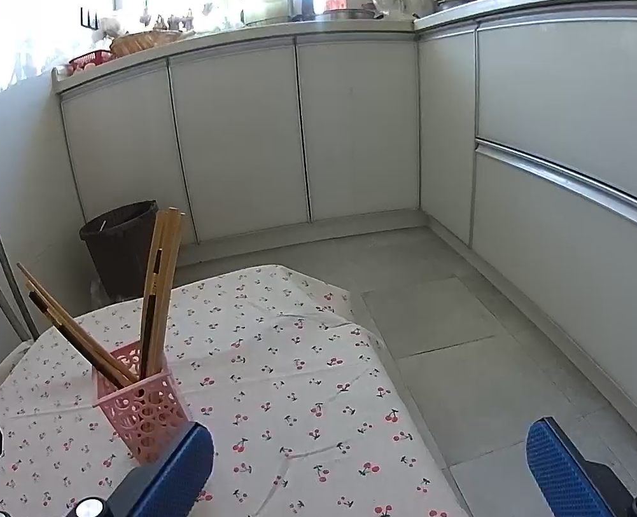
| the spot at pixel (321, 4) depth (from camera) | 5.0ft |
| 3D dist the spot at pixel (172, 201) to the spot at pixel (321, 4) | 3.6ft |
| deeper object, the spot at pixel (529, 151) vs the spot at pixel (196, 275) | The spot at pixel (196, 275) |
| the spot at pixel (287, 191) distance from lens | 4.3ft |
